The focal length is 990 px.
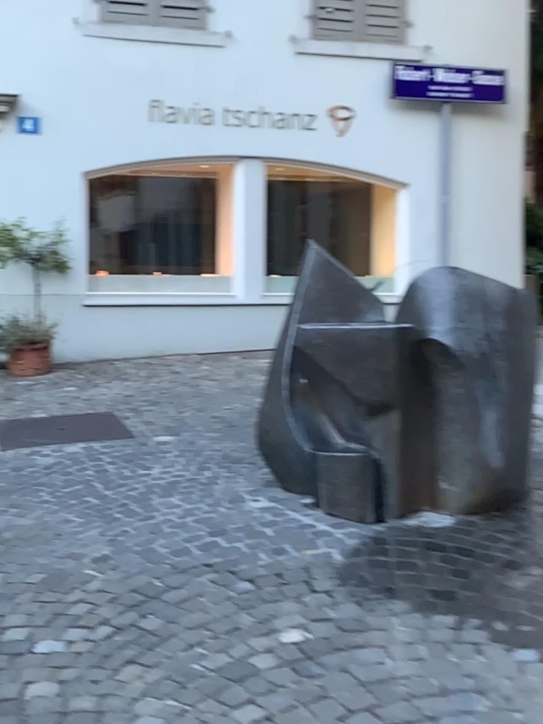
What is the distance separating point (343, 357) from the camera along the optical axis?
4.30 meters

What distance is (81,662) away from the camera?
122 inches

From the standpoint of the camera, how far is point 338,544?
3.99 m

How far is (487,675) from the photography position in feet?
9.73

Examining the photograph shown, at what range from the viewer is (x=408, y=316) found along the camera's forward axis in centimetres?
433

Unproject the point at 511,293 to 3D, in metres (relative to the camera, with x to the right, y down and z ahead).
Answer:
(1.06, -0.31, 4.44)

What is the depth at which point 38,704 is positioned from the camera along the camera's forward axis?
2.86 meters

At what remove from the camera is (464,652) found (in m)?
3.11

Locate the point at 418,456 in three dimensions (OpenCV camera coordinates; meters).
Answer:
(0.63, 0.40, 4.34)

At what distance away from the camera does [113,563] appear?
12.8ft

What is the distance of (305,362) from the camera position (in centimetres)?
449

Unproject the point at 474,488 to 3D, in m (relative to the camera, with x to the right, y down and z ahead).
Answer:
(0.86, 0.54, 4.34)
